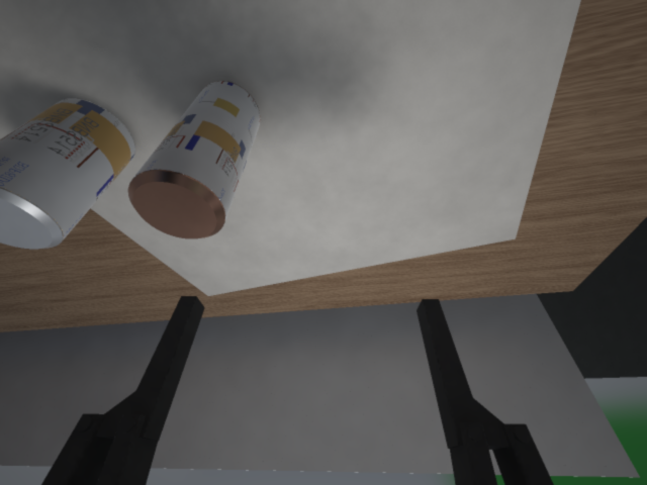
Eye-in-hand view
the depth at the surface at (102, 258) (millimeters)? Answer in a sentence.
The distance between the lens and the surface at (102, 258) is 417 mm.
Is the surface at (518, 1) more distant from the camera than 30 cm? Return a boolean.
False
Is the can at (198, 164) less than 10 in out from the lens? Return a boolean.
True
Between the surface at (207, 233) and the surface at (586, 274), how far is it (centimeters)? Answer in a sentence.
The surface at (207, 233) lies at a distance from the surface at (586, 274) of about 56.1 cm.
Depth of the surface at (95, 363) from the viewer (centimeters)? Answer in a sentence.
The estimated depth of the surface at (95, 363) from the camera is 68.3 cm.
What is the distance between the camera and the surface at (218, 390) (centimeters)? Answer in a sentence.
The distance from the camera to the surface at (218, 390) is 58.5 cm.
